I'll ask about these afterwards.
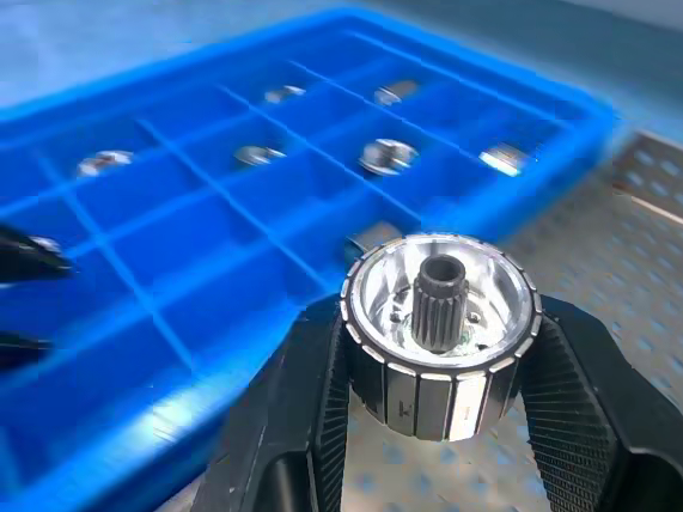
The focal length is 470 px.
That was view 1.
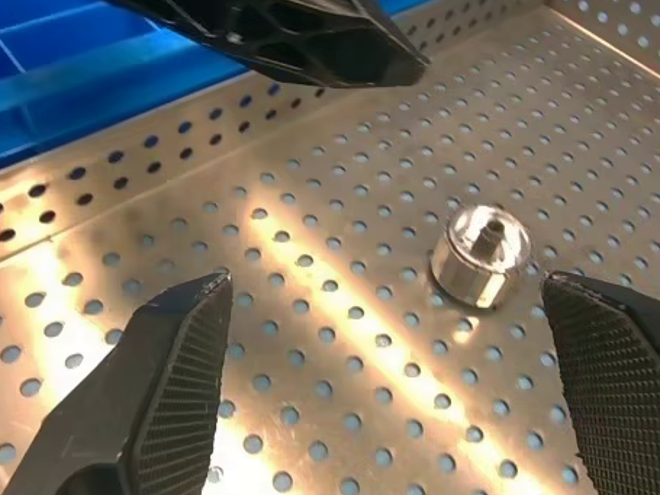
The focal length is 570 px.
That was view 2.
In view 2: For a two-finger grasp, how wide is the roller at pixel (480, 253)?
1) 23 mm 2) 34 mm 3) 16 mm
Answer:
2
